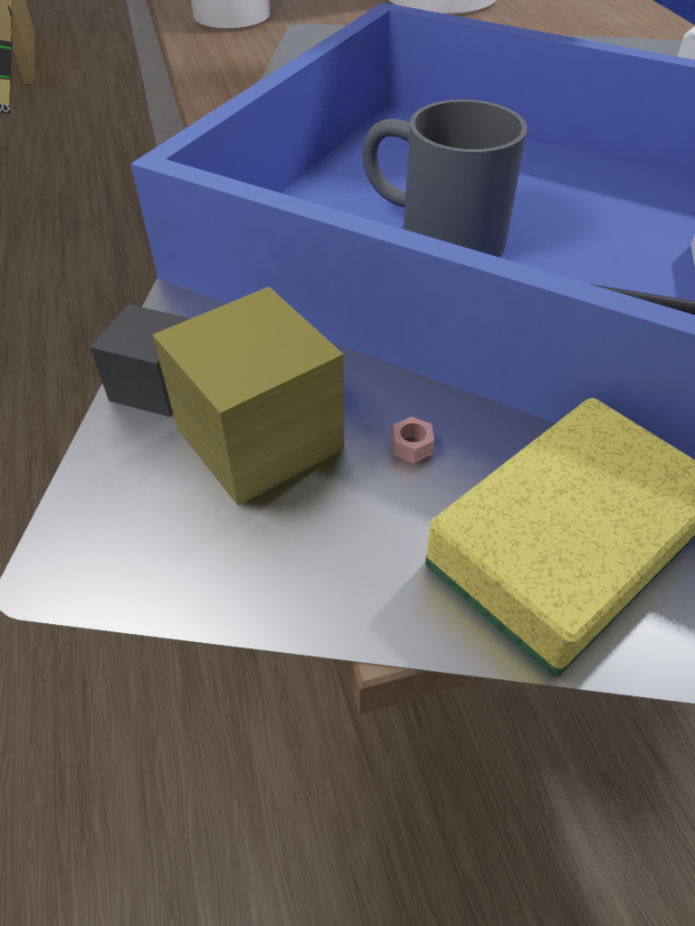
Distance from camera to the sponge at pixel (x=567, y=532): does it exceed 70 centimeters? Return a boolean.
false
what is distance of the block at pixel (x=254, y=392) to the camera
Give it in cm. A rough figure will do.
30
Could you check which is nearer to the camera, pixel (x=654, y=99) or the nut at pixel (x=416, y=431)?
nut at pixel (x=416, y=431)
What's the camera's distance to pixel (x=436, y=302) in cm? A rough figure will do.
36
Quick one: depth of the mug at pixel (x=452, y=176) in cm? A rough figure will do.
41
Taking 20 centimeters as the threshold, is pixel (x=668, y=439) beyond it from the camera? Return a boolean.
true
